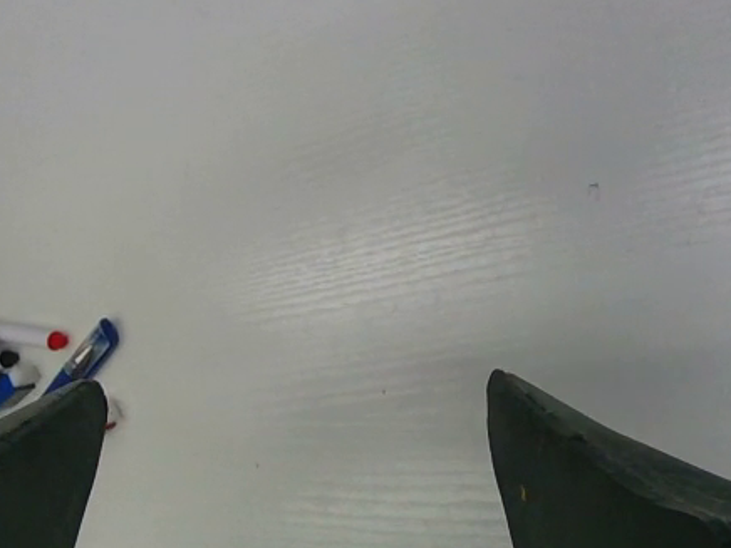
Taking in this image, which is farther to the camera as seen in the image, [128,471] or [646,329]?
[128,471]

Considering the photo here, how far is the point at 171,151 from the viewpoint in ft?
0.96

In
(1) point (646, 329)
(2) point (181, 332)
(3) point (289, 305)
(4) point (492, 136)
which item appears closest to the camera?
(1) point (646, 329)

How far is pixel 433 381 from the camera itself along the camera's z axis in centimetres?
24.2

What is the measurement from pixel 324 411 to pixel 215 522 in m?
0.08

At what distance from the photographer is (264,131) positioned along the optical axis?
0.27 m

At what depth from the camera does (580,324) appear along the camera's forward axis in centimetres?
22.1

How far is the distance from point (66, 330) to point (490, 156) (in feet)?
0.73

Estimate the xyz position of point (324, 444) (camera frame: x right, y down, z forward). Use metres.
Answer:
(-0.016, 0.068, 0.260)

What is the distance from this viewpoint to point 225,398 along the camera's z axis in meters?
0.28

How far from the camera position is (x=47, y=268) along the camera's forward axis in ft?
1.07

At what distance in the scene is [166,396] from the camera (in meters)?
0.29

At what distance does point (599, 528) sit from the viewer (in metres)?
0.09

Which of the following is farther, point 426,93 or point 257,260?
point 257,260

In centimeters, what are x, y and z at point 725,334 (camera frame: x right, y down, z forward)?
(10.7, 1.8, 20.4)

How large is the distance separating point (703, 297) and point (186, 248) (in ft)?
0.65

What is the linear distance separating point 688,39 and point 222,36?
0.18 m

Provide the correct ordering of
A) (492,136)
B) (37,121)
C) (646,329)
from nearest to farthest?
(646,329) → (492,136) → (37,121)

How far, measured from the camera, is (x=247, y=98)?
0.28m

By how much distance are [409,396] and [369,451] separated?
0.03 meters

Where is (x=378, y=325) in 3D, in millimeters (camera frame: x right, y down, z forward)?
(4, 20, 251)

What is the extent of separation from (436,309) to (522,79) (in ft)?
0.27

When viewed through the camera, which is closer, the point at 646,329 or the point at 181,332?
the point at 646,329
